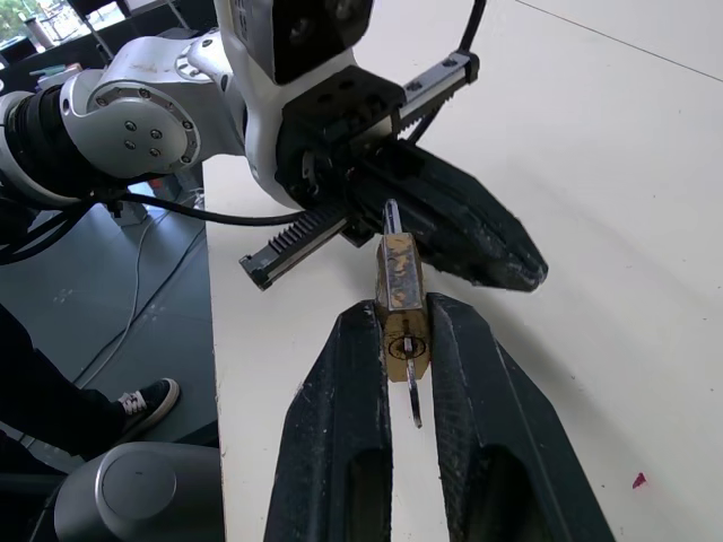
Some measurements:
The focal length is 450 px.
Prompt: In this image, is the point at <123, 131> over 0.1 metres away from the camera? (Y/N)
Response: Y

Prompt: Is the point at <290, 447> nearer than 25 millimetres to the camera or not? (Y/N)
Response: N

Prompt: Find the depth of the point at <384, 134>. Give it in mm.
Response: 159 millimetres, roughly.

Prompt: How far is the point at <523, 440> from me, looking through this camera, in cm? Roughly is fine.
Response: Around 6 centimetres.

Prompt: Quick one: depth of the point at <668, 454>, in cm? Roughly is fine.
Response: 16 centimetres.

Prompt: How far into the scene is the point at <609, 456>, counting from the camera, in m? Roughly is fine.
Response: About 0.16 metres from the camera.

